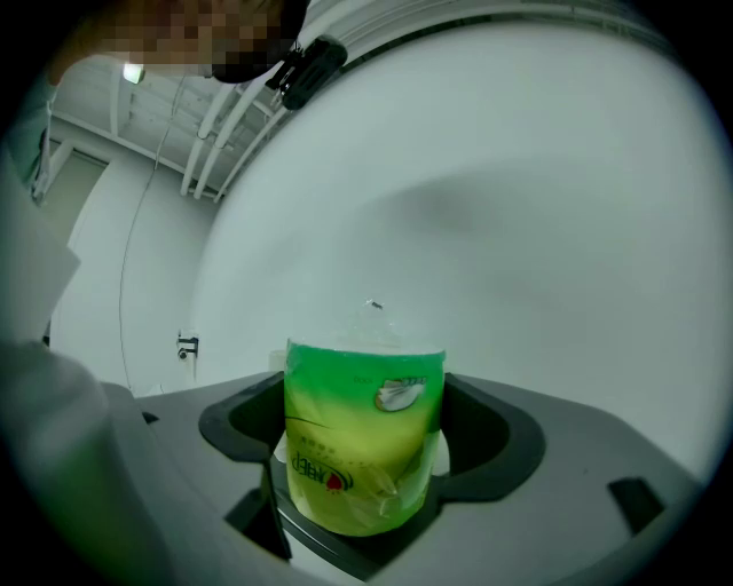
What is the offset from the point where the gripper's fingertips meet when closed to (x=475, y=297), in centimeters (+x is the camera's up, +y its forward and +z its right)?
(4.7, 1.1, 9.4)

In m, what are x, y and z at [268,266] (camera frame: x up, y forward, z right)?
(0.043, 0.295, -0.171)

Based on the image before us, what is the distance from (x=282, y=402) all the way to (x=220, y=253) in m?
0.737

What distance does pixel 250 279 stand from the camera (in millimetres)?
328

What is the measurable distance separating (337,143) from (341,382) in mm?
417

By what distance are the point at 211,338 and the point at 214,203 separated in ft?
3.913

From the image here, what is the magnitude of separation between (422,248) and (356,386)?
0.131 m

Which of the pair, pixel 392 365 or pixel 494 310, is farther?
pixel 494 310

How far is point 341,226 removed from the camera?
0.214 meters

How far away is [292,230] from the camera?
0.279 m

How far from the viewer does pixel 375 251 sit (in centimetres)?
17.8

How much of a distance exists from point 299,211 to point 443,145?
0.247 m

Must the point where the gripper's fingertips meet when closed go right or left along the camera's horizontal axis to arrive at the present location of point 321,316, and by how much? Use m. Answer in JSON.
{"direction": "left", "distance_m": 0.040}

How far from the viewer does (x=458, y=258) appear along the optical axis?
0.429 ft

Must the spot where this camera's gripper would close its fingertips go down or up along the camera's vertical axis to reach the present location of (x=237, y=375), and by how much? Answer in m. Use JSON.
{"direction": "down", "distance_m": 0.120}

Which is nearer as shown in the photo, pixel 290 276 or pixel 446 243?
pixel 446 243

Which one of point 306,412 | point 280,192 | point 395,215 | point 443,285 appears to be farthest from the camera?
point 280,192

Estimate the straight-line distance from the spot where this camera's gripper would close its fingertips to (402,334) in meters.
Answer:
0.056

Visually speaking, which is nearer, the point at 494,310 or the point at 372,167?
the point at 494,310

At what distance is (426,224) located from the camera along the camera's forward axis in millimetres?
153

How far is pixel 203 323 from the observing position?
1.700ft

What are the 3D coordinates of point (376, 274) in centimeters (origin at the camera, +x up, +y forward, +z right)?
(1.5, 17.0, 1.5)

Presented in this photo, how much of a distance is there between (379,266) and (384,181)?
0.117 meters

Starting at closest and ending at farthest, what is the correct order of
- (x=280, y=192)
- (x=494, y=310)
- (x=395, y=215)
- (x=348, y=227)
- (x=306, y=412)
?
(x=306, y=412), (x=494, y=310), (x=395, y=215), (x=348, y=227), (x=280, y=192)

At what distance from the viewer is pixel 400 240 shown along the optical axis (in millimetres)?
165

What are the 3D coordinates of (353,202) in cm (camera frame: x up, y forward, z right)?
(11.6, 21.5, -1.1)

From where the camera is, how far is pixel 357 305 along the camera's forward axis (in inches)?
6.81
